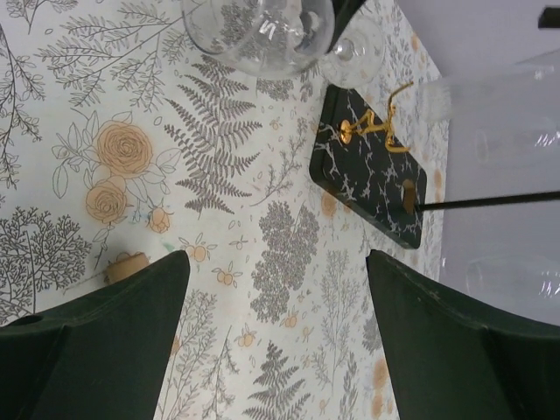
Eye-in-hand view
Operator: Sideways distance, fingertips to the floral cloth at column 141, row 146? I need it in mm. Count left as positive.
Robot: +102
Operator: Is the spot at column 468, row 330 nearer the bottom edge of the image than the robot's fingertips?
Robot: yes
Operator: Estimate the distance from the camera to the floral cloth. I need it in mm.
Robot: 254
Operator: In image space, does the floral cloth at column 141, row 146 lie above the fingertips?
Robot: yes
